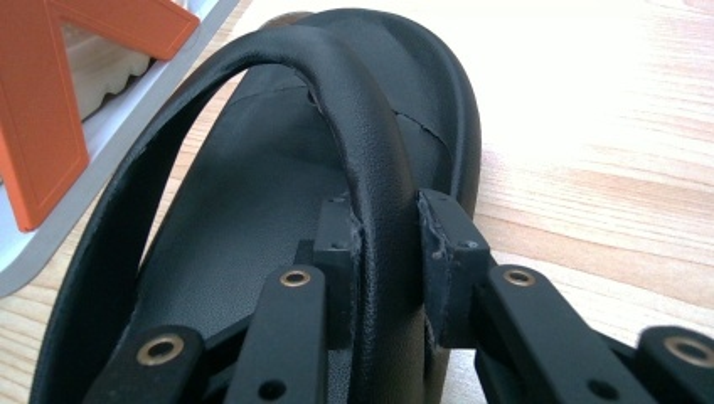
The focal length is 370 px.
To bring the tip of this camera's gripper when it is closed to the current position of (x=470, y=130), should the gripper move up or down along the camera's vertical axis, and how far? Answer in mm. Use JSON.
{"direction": "up", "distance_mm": 30}

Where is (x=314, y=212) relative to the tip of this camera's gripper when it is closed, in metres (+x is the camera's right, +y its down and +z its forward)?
(-0.024, -0.002, 0.023)

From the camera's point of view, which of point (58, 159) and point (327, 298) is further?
point (58, 159)

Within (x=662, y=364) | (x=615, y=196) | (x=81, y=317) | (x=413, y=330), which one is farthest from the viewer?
(x=615, y=196)

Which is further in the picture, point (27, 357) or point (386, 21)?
point (386, 21)

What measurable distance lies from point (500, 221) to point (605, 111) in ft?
0.256

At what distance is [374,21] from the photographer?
0.174 meters

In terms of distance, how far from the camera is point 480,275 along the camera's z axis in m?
0.071

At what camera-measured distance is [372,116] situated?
91 millimetres

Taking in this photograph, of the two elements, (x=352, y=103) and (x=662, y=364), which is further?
(x=352, y=103)

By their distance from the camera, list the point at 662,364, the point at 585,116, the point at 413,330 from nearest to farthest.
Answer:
the point at 662,364 < the point at 413,330 < the point at 585,116

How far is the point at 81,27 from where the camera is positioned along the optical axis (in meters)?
0.154

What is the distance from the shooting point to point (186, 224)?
15.3cm

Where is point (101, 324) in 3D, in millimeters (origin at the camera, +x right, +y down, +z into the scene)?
(-90, 43, 129)

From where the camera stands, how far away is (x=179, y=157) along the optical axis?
181mm

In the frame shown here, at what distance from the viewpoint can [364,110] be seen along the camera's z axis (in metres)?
0.091

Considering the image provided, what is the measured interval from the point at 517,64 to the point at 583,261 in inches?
4.27

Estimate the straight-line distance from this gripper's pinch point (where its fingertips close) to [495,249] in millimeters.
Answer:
53

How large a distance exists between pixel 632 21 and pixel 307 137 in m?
0.187

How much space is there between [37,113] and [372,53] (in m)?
0.138

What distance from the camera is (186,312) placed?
0.409 feet

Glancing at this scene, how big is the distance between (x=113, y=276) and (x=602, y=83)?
0.754 feet

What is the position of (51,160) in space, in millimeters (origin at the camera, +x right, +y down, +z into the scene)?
(-126, -17, 150)

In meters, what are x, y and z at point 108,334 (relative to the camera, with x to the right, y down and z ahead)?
(-0.089, 0.047, 0.130)

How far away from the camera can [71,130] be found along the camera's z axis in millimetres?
155

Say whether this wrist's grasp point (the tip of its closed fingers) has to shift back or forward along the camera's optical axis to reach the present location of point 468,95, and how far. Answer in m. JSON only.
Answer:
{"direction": "forward", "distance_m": 0.019}

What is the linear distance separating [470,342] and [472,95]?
0.091 m
